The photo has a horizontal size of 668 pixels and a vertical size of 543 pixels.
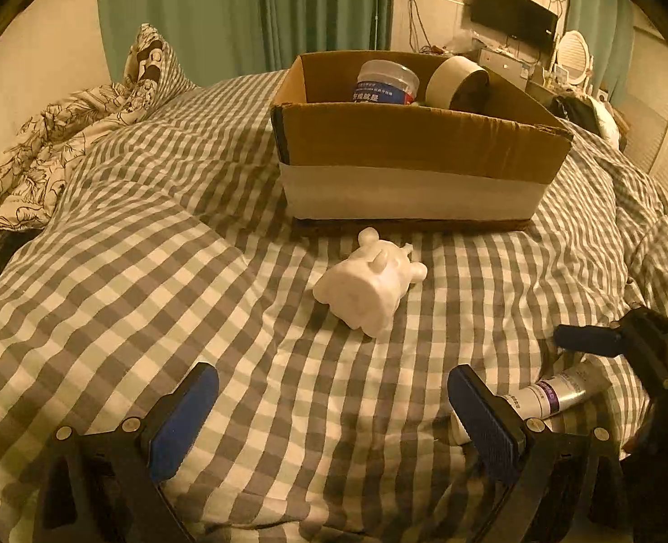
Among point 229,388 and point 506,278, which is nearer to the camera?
point 229,388

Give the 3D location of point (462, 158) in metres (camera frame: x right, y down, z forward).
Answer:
(0.080, -0.072, 0.152)

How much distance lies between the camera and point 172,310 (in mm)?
115

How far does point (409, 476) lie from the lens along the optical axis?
0.11 m

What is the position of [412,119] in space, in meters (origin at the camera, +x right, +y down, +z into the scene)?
(0.043, -0.085, 0.134)

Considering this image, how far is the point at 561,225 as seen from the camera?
212 millimetres

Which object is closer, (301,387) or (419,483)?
(419,483)

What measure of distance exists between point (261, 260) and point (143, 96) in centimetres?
40.8

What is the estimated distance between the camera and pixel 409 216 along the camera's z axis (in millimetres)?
197

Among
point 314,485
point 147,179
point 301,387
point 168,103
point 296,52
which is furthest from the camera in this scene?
point 296,52

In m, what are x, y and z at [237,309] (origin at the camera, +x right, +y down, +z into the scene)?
(-0.052, 0.020, 0.142)

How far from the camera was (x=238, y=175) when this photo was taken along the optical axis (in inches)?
9.80

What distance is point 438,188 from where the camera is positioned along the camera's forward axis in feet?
0.57

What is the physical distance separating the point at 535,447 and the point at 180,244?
0.18m

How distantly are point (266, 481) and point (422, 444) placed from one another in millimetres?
82

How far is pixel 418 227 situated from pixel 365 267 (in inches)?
3.37

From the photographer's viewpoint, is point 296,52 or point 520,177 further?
point 296,52

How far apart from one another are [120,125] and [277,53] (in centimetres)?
190.9

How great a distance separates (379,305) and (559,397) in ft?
0.40

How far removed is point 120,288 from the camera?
99 mm

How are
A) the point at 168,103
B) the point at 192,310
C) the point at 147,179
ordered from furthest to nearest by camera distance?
1. the point at 168,103
2. the point at 147,179
3. the point at 192,310

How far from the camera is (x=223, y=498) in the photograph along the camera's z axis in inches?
2.52

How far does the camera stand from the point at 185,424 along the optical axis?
7.1 cm
